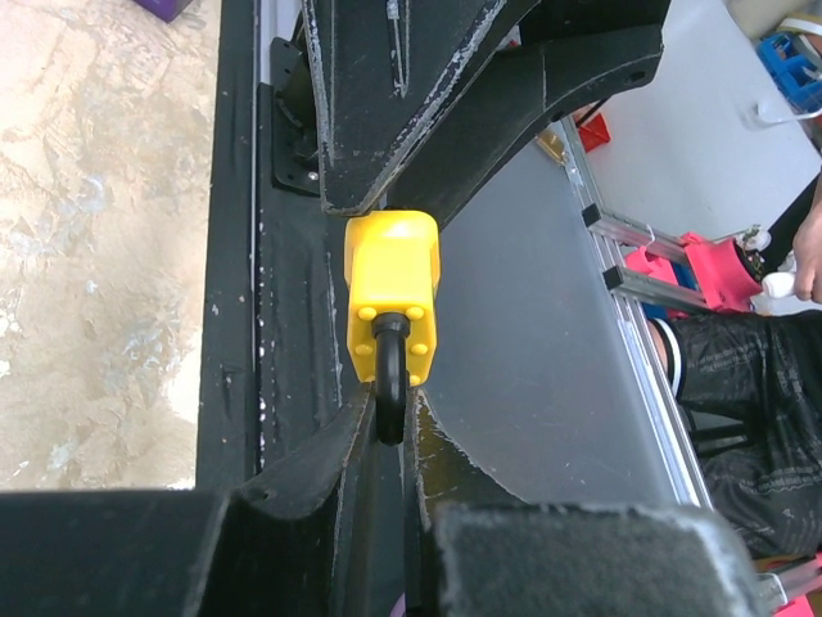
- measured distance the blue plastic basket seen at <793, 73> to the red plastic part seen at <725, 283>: 73.4 inches
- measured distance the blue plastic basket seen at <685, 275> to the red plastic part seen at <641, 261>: 6.8 inches
